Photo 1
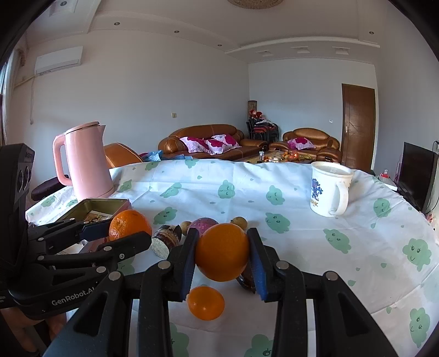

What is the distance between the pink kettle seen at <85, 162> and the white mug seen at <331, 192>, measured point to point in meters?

0.598

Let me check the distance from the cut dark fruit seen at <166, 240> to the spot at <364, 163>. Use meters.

4.418

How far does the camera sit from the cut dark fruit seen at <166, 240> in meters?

0.213

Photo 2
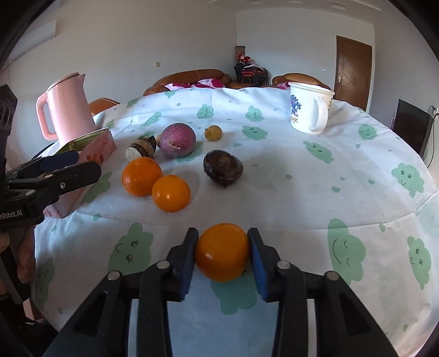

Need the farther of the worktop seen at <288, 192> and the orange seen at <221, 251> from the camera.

worktop

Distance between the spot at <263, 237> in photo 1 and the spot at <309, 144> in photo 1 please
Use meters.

3.365

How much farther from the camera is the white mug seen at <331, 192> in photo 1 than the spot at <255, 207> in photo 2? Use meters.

0.115

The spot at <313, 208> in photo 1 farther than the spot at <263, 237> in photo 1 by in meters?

0.064

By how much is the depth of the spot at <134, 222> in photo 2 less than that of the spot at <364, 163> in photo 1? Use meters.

2.724

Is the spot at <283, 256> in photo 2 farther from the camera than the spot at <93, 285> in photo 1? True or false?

True

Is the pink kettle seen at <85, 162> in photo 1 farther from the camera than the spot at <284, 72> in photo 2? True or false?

False

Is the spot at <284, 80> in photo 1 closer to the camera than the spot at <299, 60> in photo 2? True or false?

False

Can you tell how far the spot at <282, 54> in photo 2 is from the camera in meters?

2.878

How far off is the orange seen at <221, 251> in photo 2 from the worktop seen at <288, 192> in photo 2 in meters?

0.108

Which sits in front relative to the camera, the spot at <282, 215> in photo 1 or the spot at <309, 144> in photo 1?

spot at <282, 215> in photo 1

